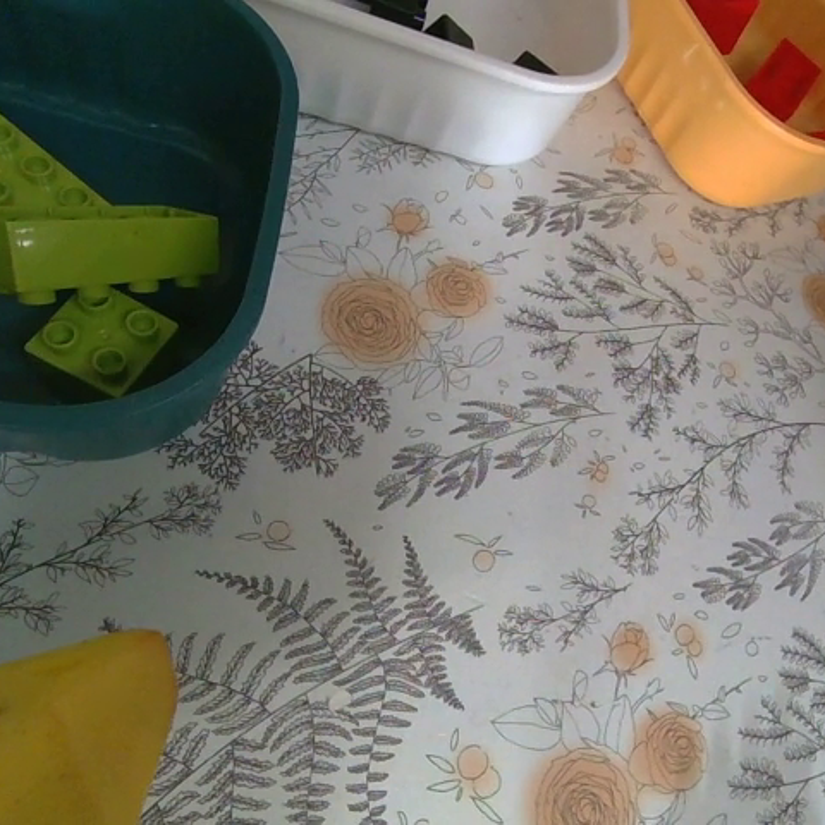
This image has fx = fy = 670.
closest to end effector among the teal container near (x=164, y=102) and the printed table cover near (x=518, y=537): The printed table cover
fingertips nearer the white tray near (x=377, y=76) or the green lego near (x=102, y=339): The green lego
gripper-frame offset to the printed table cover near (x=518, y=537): 0.7 cm right; 8.1 cm down; 13.9 cm forward
